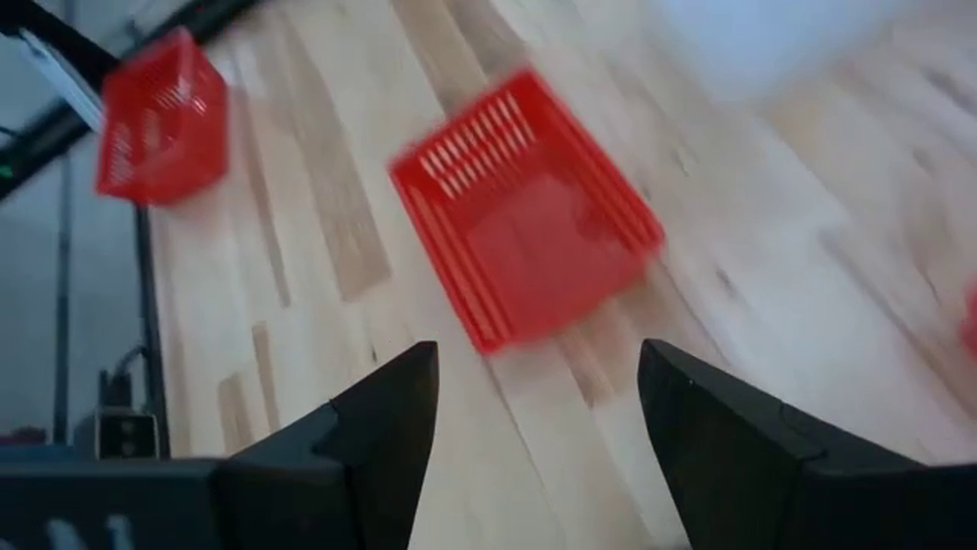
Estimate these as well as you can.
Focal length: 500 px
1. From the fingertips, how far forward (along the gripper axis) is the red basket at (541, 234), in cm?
22.7 cm
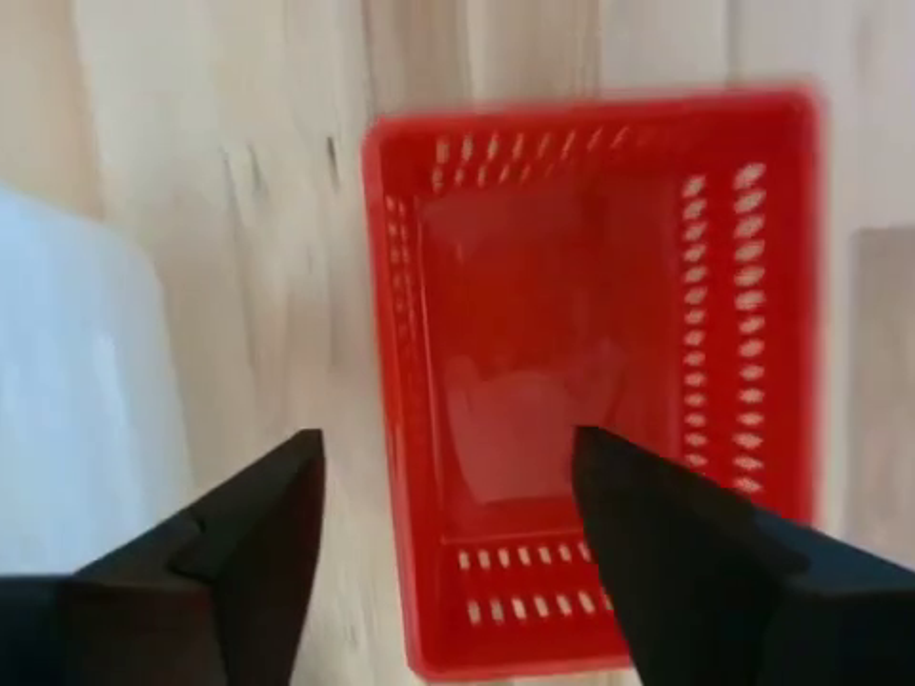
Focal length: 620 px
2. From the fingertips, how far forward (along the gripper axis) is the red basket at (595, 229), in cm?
12.1 cm
